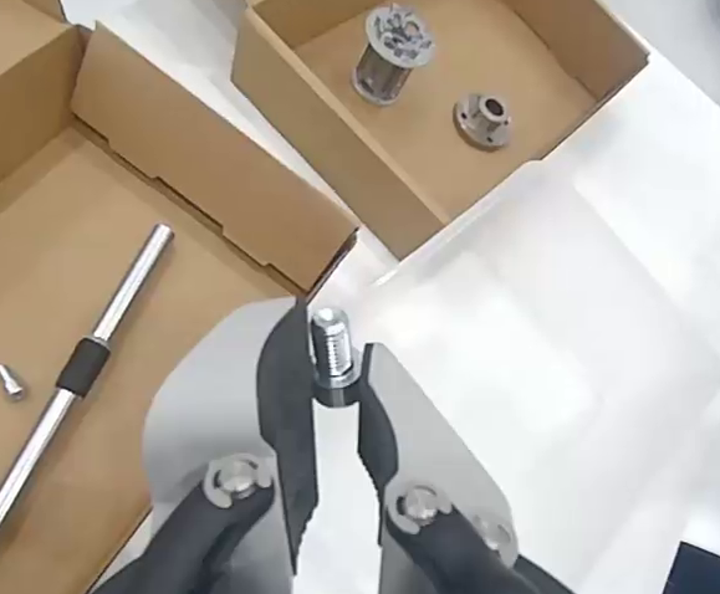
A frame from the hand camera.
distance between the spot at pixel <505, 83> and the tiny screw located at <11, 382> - 503 millimetres
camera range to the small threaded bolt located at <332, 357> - 132 millimetres
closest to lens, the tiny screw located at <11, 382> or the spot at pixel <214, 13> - The tiny screw located at <11, 382>
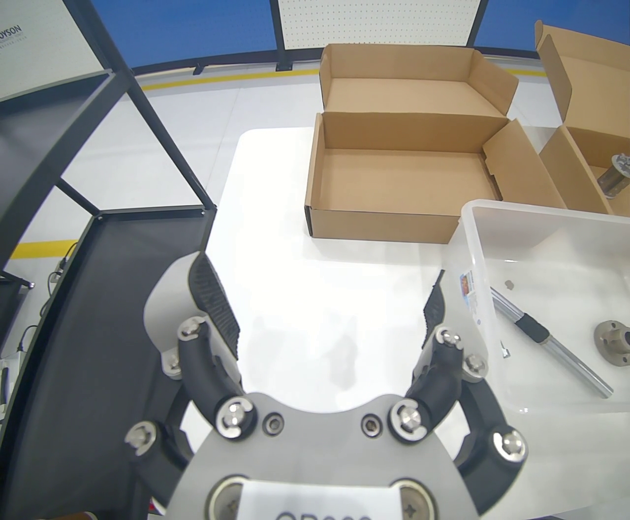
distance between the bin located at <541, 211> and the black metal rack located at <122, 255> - 812 millimetres
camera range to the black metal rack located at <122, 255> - 578 millimetres
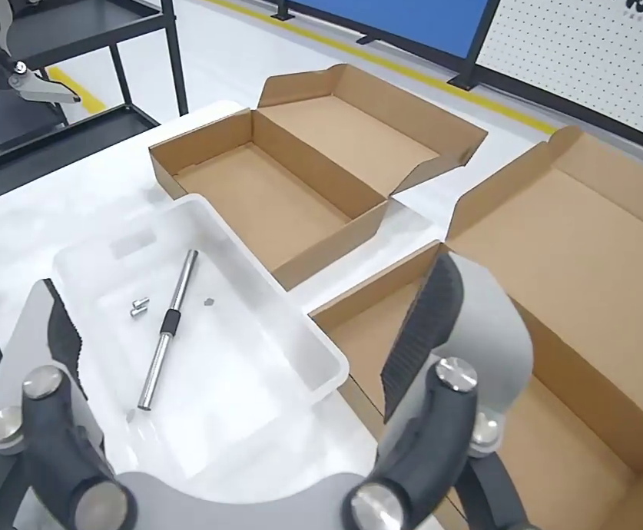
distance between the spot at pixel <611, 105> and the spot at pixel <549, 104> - 263 millimetres
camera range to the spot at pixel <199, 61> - 2188 millimetres
